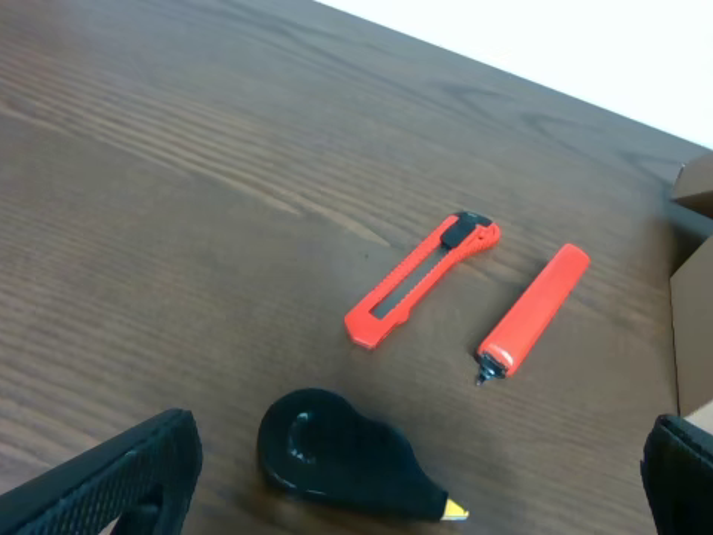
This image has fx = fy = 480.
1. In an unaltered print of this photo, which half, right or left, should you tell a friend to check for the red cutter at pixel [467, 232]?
right
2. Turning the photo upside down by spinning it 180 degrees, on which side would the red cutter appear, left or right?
left
